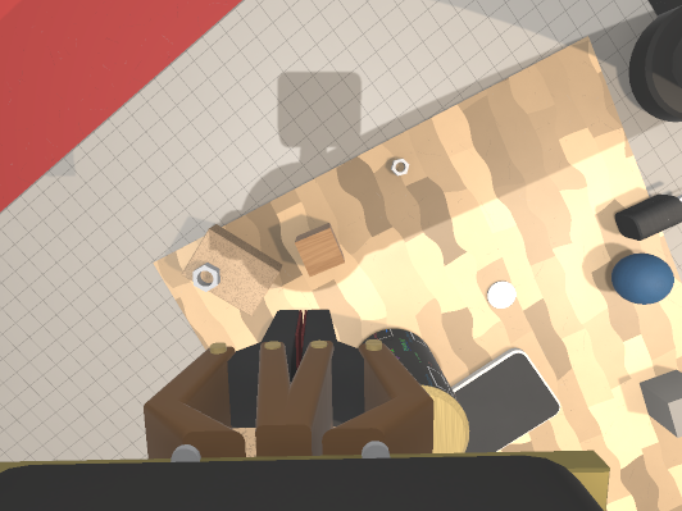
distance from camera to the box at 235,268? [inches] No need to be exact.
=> 14 in.
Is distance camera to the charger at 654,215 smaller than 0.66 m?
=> Yes
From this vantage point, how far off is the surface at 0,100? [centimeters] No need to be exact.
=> The camera is 100 cm from the surface at 0,100.
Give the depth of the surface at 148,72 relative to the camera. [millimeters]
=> Roughly 1003 mm from the viewpoint.
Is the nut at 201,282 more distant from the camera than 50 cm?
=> No
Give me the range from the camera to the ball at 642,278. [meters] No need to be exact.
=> The ball at 642,278 sits about 0.36 m away.
